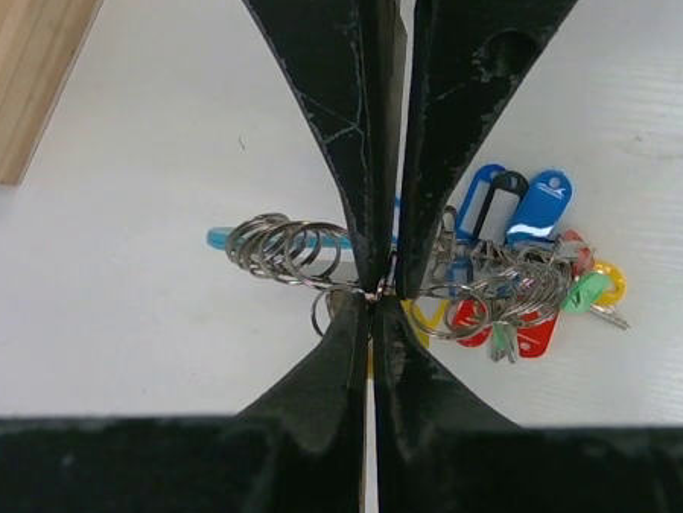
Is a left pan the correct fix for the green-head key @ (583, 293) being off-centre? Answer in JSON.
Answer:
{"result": "no"}
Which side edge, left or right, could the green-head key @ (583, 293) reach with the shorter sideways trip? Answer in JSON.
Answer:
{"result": "right"}
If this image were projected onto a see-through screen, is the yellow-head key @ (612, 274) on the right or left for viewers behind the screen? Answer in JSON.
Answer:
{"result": "left"}
